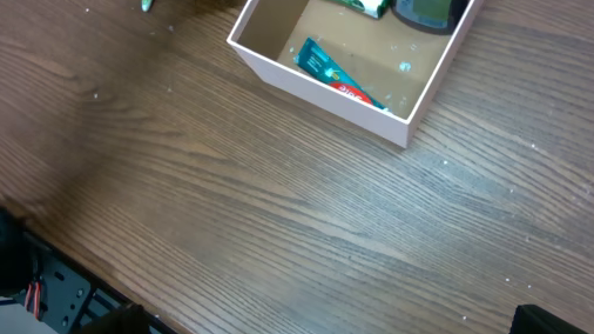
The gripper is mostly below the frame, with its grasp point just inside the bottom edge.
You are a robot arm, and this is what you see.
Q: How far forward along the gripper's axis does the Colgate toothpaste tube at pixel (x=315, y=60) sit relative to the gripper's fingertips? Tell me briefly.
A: Roughly 37.7 centimetres ahead of the tips.
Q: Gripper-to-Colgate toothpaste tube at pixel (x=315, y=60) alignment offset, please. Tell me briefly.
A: You'd go 1.1 centimetres to the left and 2.3 centimetres up.
